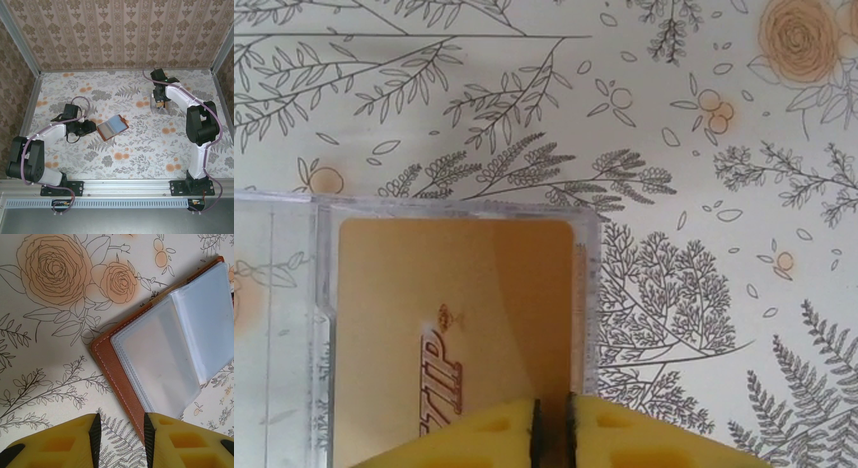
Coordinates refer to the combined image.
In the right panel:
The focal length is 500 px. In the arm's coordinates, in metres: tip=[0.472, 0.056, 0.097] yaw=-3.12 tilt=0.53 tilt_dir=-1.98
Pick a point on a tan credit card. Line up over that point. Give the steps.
Tan credit card: pixel (452, 295)
Where the gripper would land: (491, 344)
Offset right in the image ≈ -0.017 m
Offset up in the image ≈ 0.023 m
Image right, in the arm's axes = (cos(yaw), sin(yaw)) = (cos(-3.12), sin(-3.12)) = (-1.000, -0.022)
Image up, in the arm's axes = (-sin(yaw), cos(yaw)) = (0.022, -1.000)
Move = offset right * image right + offset up * image up = -0.017 * (-1.000, -0.022) + 0.023 * (0.022, -1.000) = (0.018, -0.023) m
Goal = tip + move = (0.472, 0.056) + (0.018, -0.023) = (0.490, 0.033) m
Distance to move = sqrt(0.018^2 + (-0.023)^2) = 0.029 m
Lined up already (within 0.02 m)? 0.029 >= 0.02, so no
